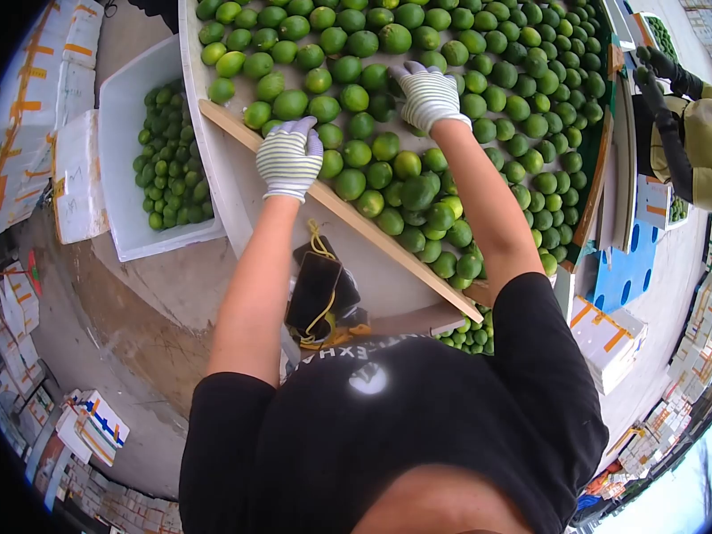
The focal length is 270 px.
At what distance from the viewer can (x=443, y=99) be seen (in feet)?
1.038

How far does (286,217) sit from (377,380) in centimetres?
24.1

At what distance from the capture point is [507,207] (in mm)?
287

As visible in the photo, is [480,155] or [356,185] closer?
[480,155]

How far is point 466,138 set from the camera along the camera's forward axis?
30.9cm

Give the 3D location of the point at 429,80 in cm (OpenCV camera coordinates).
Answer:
(10.2, -27.2, 32.1)

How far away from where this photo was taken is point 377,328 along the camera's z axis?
778mm

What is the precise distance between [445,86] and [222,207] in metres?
0.406

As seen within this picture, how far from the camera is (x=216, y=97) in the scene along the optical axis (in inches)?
14.59

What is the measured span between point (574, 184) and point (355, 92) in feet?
1.755

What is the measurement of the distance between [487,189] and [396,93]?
254 millimetres

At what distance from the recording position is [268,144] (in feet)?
1.162

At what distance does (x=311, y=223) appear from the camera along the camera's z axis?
508mm

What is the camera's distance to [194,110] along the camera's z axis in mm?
336

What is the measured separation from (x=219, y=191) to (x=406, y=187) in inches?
12.56

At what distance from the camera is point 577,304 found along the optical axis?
1.383 metres

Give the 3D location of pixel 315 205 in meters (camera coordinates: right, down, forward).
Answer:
(-0.081, -0.119, 0.522)

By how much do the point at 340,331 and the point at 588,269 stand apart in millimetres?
1745

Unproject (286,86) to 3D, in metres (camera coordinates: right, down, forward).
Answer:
(-0.131, -0.314, 0.397)

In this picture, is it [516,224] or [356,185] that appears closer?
[516,224]
